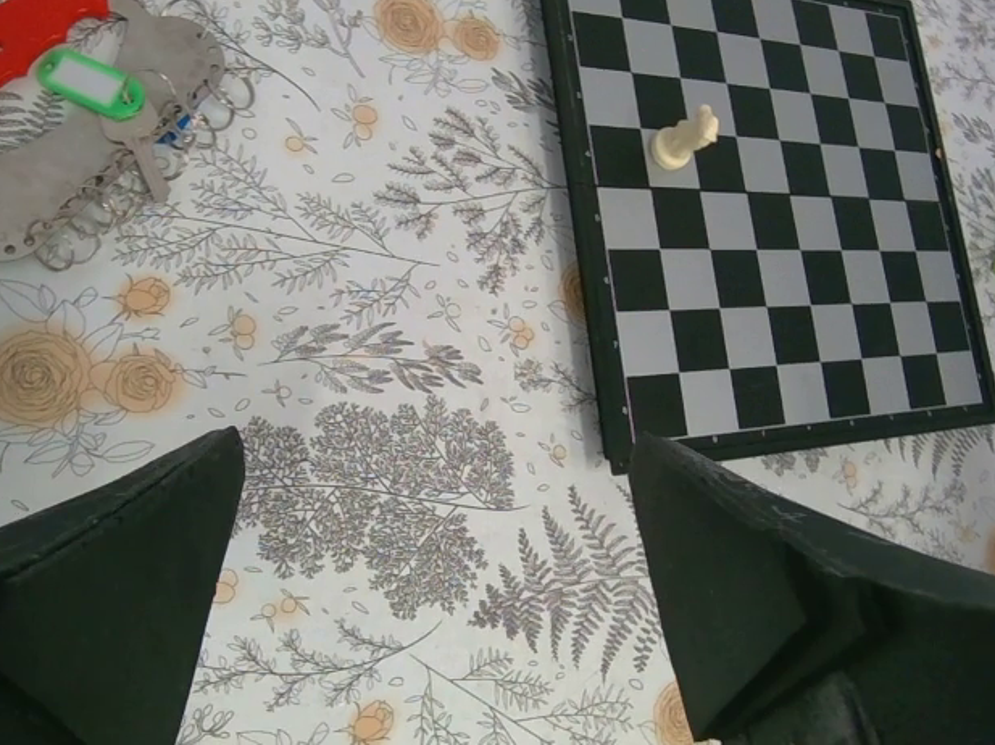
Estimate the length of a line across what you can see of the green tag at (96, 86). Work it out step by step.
Physical span: about 5.0 cm
Edges: (39, 60), (140, 106)
Span in the image = sqrt((140 - 39)^2 + (106 - 60)^2) = 111 px
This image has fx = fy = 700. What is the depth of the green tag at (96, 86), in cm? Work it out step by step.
Distance from the camera = focal length * physical span / span in the image = 700 * 5.0 / 111 = 31.5 cm
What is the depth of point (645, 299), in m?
0.383
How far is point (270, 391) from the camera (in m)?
0.325
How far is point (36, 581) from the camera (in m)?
0.076
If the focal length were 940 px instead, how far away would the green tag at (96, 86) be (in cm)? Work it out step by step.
Distance from the camera = focal length * physical span / span in the image = 940 * 5.0 / 111 = 42.3 cm
